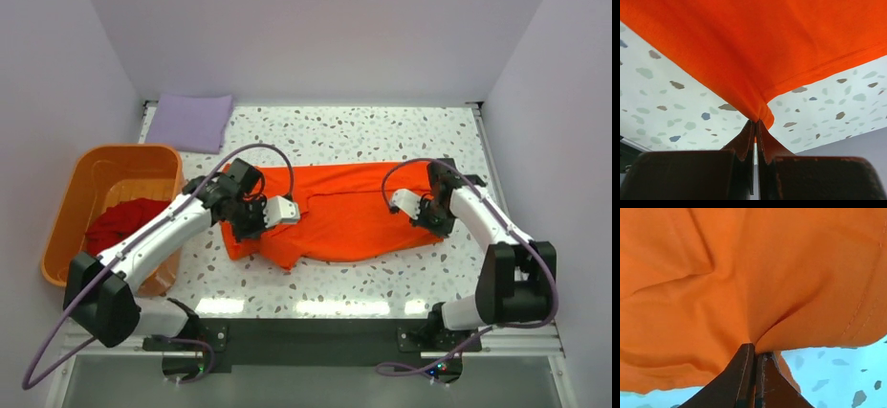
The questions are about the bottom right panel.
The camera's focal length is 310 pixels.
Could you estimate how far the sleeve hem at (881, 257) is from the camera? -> ~169 millimeters
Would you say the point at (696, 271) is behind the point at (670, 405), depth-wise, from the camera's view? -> Nope
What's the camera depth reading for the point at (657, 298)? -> ~261 millimeters
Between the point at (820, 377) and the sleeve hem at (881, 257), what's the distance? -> ~144 millimeters
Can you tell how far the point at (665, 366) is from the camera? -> ~280 millimeters
